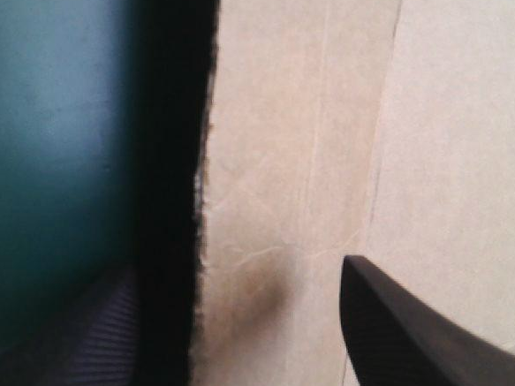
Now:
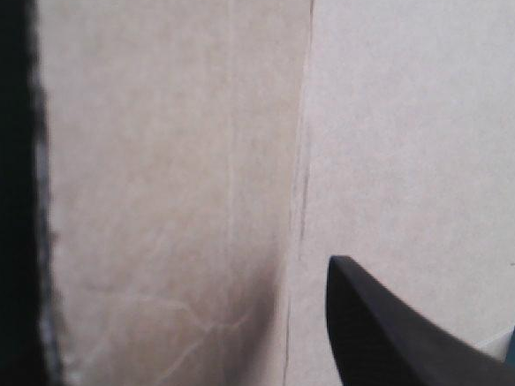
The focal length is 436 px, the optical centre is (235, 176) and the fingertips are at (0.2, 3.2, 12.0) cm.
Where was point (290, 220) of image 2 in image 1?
[364, 202]
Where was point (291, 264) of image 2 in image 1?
[361, 242]
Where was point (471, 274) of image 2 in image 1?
[499, 278]
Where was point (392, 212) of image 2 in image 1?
[440, 211]
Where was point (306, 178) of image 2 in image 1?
[379, 171]
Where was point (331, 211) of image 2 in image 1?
[395, 202]
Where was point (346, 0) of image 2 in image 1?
[418, 29]
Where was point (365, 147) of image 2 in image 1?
[424, 152]
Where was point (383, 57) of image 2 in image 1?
[442, 78]
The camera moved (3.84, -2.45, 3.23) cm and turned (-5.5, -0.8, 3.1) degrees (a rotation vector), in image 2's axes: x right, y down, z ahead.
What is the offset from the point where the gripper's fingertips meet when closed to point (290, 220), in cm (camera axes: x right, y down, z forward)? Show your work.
Same point in image 1: (364, 202)
Lens distortion: small
With the camera's turn undone = (364, 202) rotated by (5.5, 0.8, -3.1) degrees = (371, 153)
Disparity in x = 371 - 290 = 81 px
Pixels from centre = 371 - 235 = 136 px
Depth = (focal length · move right - pixels from centre · move ahead) / disparity = (436 · 3.84 - 136 · 3.23) / 81 = (1674.24 - 439.28) / 81 = 1234.96 / 81 = 15.2 cm
Right of the camera = (x - centre x) · depth / focal length = (290 - 235) · 15.2 / 436 = 1.9 cm
Down from the camera = (y - centre y) · depth / focal length = (220 - 176) · 15.2 / 436 = 1.5 cm
Offset = (right, down, depth) - fingertips = (1.9, 1.5, 15.2) - (0.2, 3.2, 12.0) = (1.7, -1.7, 3.2) cm
Between the fingers? no
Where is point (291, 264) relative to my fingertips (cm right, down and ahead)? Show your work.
Same point in image 1: (361, 242)
Lens distortion: small
With the camera's turn undone = (361, 242) rotated by (5.5, 0.8, -3.1) degrees = (369, 193)
Disparity in x = 369 - 291 = 78 px
Pixels from centre = 369 - 235 = 134 px
Depth = (focal length · move right - pixels from centre · move ahead) / disparity = (436 · 3.84 - 134 · 3.23) / 78 = (1674.24 - 432.82) / 78 = 1241.42 / 78 = 15.9 cm
Right of the camera = (x - centre x) · depth / focal length = (291 - 235) · 15.9 / 436 = 2.0 cm
Down from the camera = (y - centre y) · depth / focal length = (264 - 176) · 15.9 / 436 = 3.2 cm
Offset = (right, down, depth) - fingertips = (2.0, 3.2, 15.9) - (0.2, 3.2, 12.0) = (1.8, 0.0, 3.9) cm
Between the fingers? no
